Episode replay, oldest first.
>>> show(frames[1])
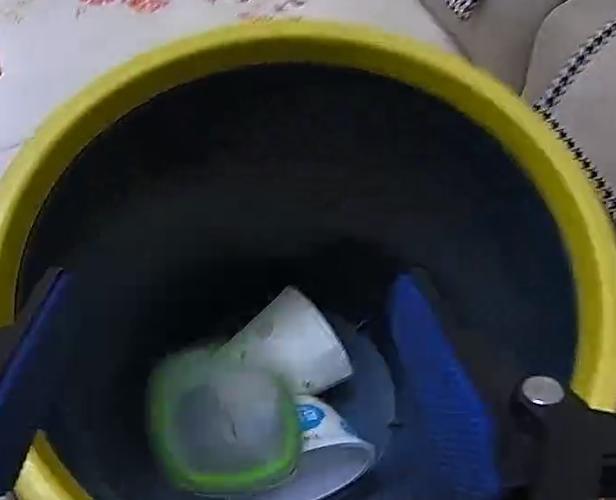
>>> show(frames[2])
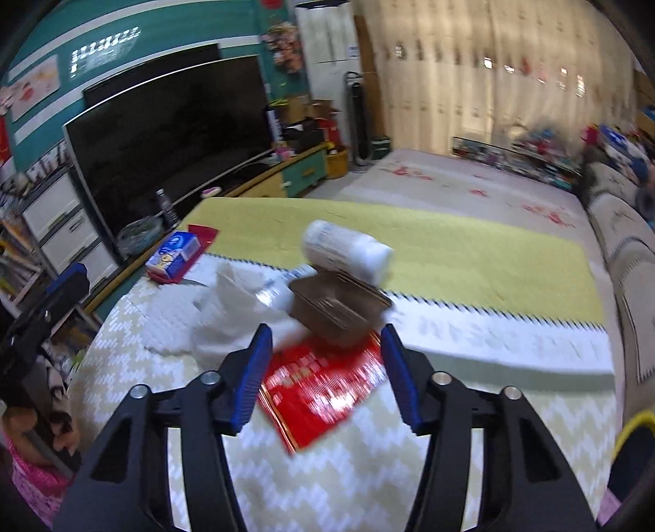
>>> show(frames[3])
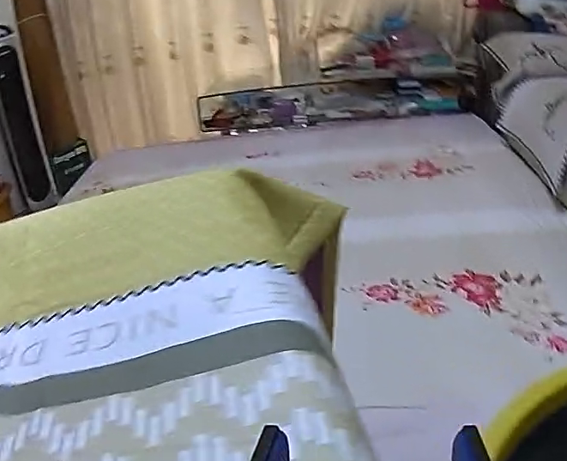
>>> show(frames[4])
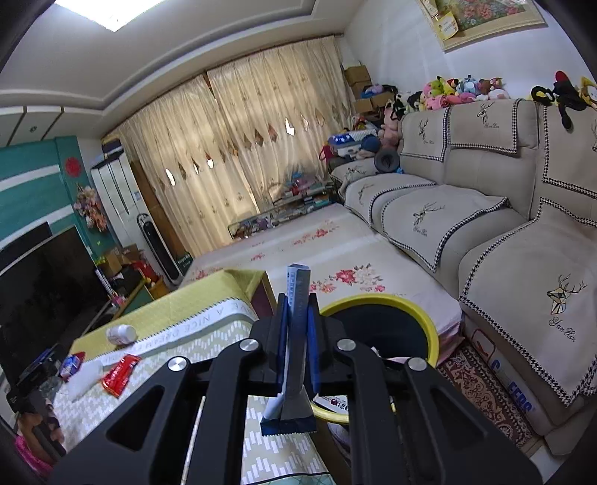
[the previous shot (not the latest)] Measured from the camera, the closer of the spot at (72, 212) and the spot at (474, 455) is the spot at (474, 455).
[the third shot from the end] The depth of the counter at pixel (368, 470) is 5.0 in.
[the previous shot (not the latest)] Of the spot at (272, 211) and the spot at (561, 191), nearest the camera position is the spot at (272, 211).
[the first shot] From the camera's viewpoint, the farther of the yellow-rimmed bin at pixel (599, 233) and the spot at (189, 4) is the spot at (189, 4).
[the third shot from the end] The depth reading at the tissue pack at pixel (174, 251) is 12.1 in.
